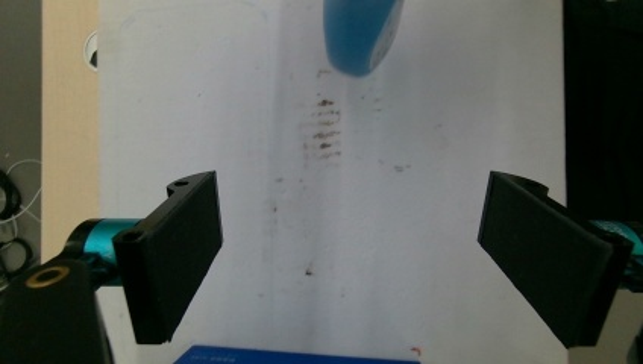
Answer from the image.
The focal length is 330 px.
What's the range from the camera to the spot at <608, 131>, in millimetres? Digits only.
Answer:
415
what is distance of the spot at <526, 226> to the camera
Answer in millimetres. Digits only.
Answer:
86
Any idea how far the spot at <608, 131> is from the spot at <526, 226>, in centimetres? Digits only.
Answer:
45.9
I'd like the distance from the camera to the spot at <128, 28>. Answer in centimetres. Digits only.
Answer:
37.7
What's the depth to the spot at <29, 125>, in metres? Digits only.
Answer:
1.173
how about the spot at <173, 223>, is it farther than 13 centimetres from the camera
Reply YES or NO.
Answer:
NO
